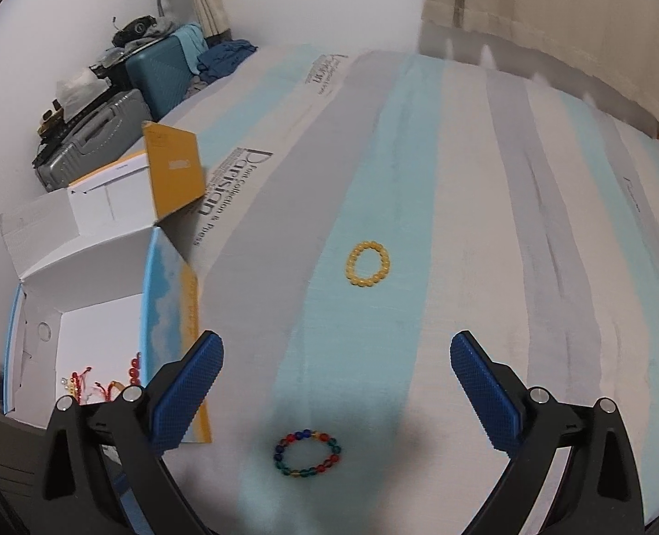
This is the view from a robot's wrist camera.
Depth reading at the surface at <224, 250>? Maybe 398 millimetres.
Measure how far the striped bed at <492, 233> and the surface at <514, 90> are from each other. approx 664 millimetres
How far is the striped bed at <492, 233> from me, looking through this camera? The depth is 385 millimetres.
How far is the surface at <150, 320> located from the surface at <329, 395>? 197 millimetres
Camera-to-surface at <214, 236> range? Maybe 415 millimetres.
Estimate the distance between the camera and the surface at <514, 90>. Somewhere near 630 millimetres.
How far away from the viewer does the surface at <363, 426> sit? 263 millimetres from the camera.
